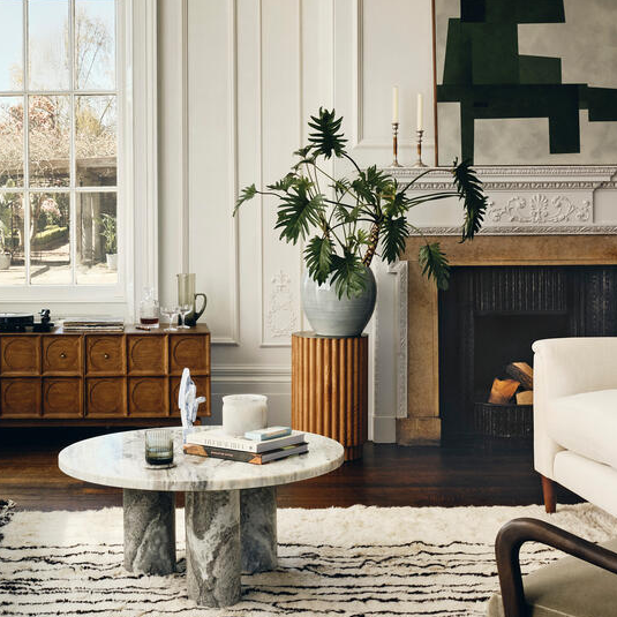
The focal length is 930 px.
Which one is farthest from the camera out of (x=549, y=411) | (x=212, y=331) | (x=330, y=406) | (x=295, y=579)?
(x=212, y=331)

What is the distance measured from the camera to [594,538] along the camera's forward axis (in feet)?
9.72

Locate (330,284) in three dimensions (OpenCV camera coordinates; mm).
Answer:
(93, -104, 3957)

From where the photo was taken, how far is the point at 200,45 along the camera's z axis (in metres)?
4.66

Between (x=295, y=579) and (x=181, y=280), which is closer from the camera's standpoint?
(x=295, y=579)

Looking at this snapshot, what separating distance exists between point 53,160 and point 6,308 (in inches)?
32.7

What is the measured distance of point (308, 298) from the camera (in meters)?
4.11

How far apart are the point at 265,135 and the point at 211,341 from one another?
1.09 meters

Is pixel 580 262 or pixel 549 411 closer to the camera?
pixel 549 411

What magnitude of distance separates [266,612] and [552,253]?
2626 mm

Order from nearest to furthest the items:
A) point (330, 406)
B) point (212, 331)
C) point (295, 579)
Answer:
point (295, 579) → point (330, 406) → point (212, 331)

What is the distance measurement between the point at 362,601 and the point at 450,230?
7.56 ft

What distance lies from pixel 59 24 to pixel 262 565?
3402 millimetres

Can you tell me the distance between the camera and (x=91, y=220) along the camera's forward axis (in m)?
4.94

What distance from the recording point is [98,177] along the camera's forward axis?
16.2ft

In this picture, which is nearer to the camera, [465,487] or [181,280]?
[465,487]

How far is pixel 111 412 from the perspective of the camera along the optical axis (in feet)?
14.2

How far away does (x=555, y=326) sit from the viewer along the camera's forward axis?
15.2ft

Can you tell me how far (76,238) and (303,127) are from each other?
1.37 metres

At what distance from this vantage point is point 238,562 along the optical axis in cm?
242

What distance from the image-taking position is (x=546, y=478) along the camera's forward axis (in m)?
3.27

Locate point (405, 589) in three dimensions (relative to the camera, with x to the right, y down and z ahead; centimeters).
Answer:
(26, 75, 252)

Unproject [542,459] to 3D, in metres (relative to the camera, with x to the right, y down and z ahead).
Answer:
(0.81, 0.52, 3.27)
